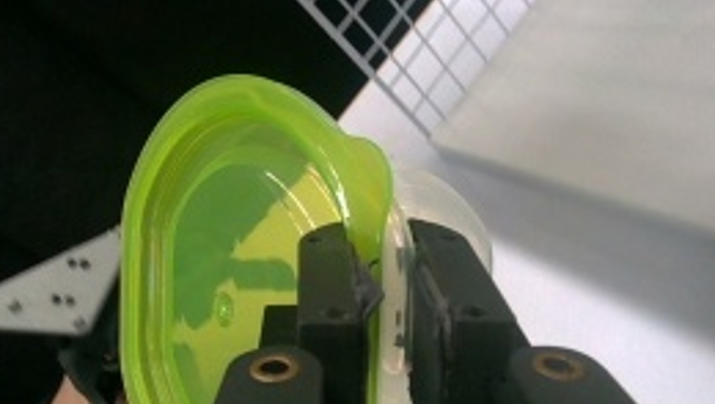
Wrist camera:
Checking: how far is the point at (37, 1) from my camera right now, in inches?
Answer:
About 41.0 inches.
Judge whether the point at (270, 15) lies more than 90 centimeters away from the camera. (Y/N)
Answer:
Y
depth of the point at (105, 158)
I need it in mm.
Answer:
Looks like 1166 millimeters.
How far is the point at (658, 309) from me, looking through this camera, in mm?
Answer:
I'd estimate 263 millimeters.
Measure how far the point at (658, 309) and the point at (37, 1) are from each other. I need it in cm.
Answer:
111.8 centimeters or so.
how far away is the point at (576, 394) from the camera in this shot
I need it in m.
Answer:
0.068 meters.
